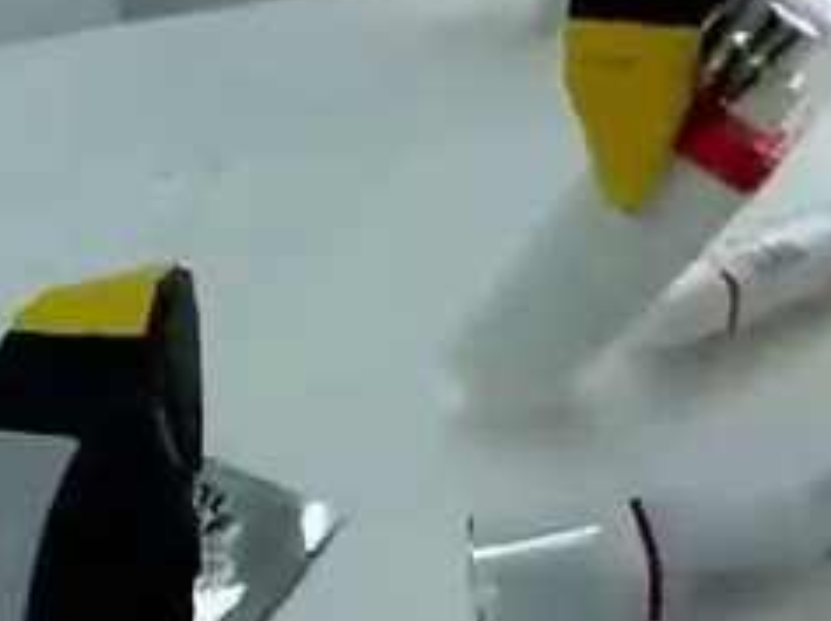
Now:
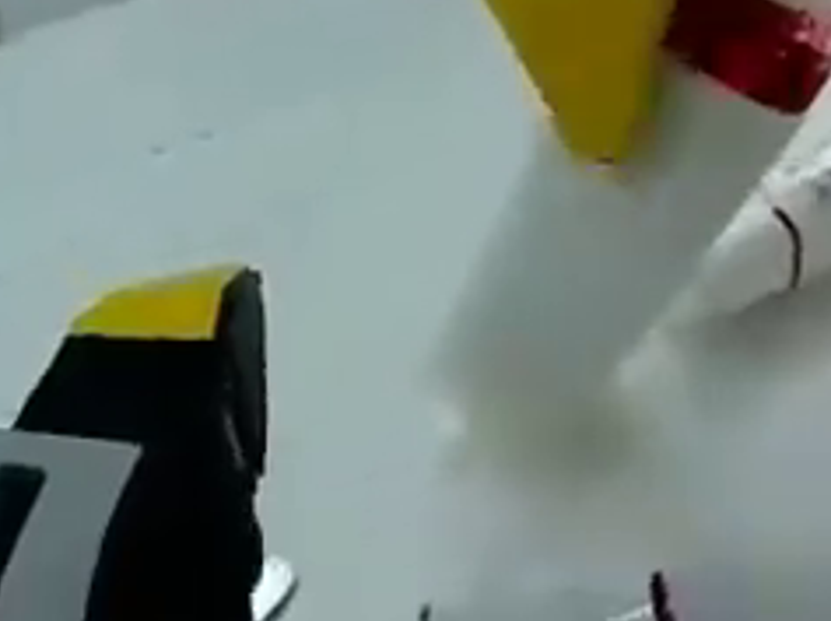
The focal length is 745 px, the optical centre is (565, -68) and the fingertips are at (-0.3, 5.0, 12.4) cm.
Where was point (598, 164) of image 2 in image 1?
[623, 215]
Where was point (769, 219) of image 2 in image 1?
[714, 277]
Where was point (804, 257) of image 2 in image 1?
[740, 309]
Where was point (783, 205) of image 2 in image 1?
[728, 268]
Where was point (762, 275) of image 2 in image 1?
[704, 319]
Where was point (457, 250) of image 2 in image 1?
[449, 279]
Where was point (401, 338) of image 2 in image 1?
[406, 339]
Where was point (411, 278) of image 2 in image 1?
[411, 296]
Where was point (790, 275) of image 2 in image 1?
[728, 321]
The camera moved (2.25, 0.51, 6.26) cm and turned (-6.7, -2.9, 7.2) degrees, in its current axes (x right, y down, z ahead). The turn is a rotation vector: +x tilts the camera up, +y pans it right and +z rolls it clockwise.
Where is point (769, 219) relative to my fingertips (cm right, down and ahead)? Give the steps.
Same point in image 1: (714, 277)
Lens distortion: too large to triangulate
Depth ≈ 19.8 cm
Right of the camera ≈ 5.9 cm
Down from the camera ≈ 8.3 cm
From the fingertips = (right, down, depth) − fingertips = (5.9, 8.3, 19.8) − (-0.3, 5.0, 12.4) = (6.2, 3.3, 7.4) cm
Between the fingers? no
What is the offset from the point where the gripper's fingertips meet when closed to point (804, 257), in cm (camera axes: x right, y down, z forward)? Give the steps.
Same point in image 1: (740, 309)
Lens distortion: too large to triangulate
Depth ≈ 19.9 cm
Right of the camera ≈ 7.1 cm
Down from the camera ≈ 9.7 cm
From the fingertips = (right, down, depth) − fingertips = (7.1, 9.7, 19.9) − (-0.3, 5.0, 12.4) = (7.4, 4.7, 7.5) cm
Between the fingers? no
